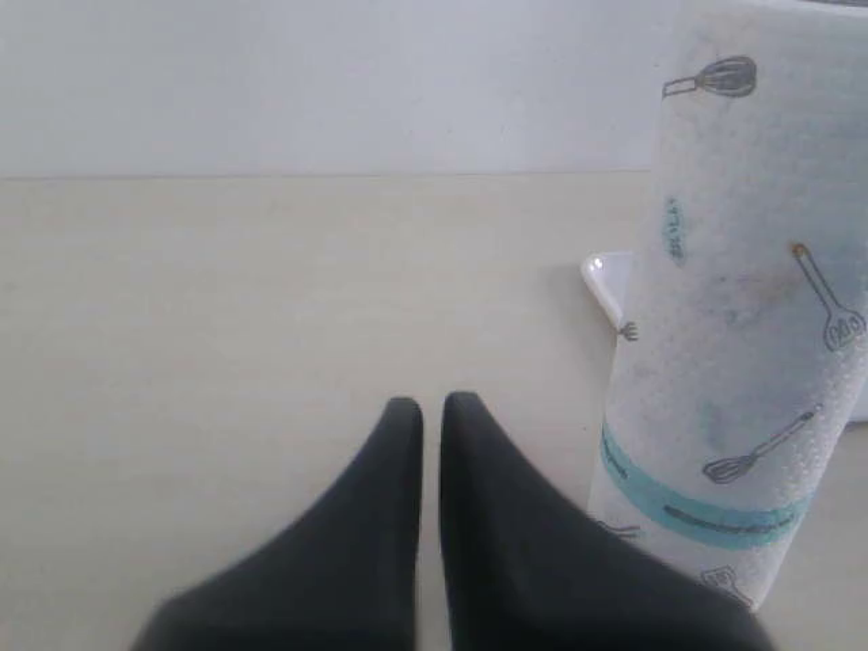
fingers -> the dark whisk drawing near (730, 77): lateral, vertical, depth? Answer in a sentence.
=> Seen from the gripper's frame, the fingertips reach the dark whisk drawing near (730, 77) by moving 75 millimeters to the right, 63 millimeters up and 81 millimeters forward.
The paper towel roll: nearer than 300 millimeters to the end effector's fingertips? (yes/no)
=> Yes
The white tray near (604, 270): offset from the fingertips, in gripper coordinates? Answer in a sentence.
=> The gripper should go 129 millimeters to the right, 88 millimeters down and 380 millimeters forward.
